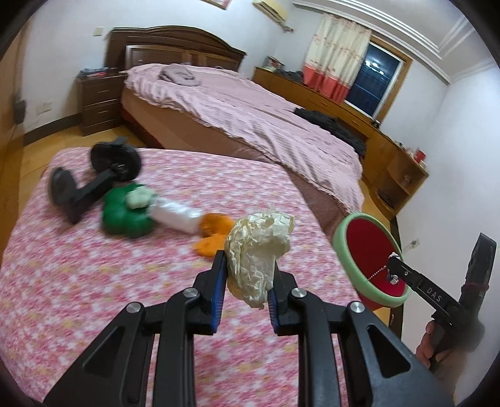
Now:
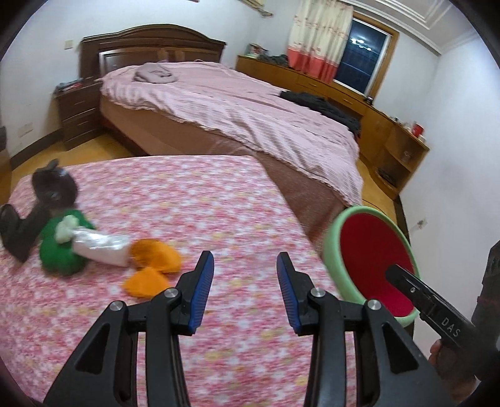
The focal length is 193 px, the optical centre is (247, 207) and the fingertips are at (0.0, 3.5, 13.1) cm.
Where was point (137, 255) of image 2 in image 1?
[206, 225]
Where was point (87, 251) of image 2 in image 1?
[164, 217]
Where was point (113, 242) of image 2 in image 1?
[190, 211]
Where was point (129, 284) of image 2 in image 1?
[200, 245]
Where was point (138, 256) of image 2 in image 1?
[207, 225]
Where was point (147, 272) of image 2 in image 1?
[216, 238]
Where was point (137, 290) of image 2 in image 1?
[207, 250]
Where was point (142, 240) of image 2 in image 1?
[212, 214]
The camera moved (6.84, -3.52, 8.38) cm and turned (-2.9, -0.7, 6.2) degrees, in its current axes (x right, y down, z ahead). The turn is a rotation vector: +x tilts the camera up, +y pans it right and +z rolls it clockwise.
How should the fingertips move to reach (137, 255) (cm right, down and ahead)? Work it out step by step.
Same point in image 1: (206, 225)
Lens distortion: too large to triangulate
Estimated depth ≈ 17.8 cm
Right of the camera ≈ -11.9 cm
Down from the camera ≈ 5.2 cm
From the fingertips = (right, down, depth) − fingertips = (-11.9, 5.2, 17.8) − (0.0, 3.5, 13.1) = (-11.9, 1.7, 4.7) cm
Is that point where the fingertips would close? no
